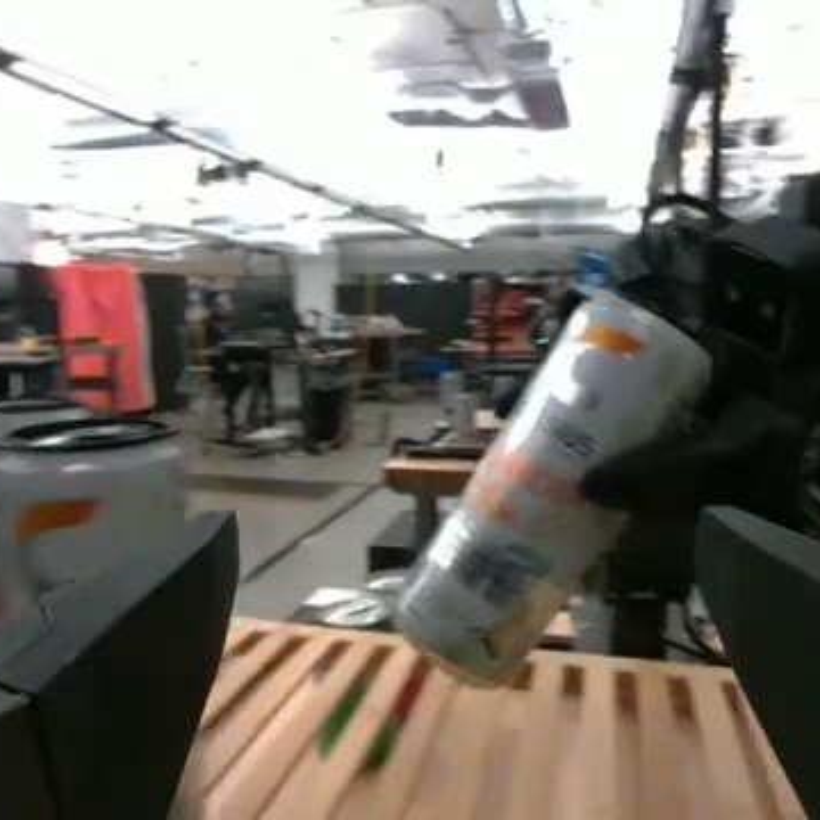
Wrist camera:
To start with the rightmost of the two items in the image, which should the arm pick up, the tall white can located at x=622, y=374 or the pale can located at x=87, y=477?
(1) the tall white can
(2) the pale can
1
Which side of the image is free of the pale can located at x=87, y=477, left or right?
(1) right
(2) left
1
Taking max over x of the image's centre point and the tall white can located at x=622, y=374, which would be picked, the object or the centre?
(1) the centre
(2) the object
2
